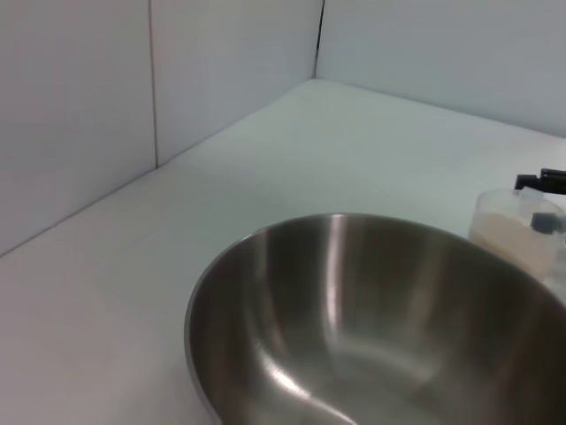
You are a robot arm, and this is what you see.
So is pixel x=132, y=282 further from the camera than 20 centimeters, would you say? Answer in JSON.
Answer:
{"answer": true}
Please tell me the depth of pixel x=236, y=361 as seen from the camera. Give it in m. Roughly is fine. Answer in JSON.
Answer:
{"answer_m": 0.34}
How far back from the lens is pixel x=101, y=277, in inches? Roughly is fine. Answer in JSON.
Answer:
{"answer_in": 17}
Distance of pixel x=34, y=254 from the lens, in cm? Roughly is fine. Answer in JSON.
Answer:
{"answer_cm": 46}
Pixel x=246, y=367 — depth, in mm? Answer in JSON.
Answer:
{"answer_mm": 348}
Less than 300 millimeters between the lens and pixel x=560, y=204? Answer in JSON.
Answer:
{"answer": false}
